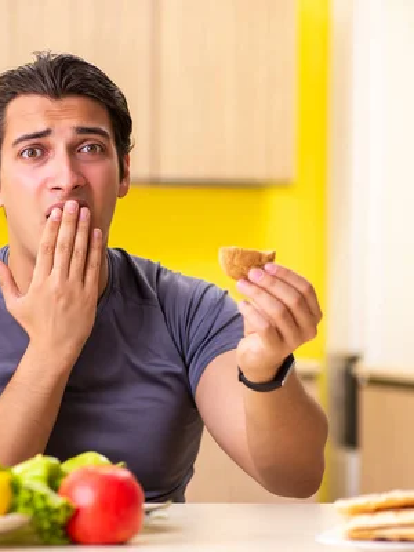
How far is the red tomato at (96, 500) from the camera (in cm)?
147.4
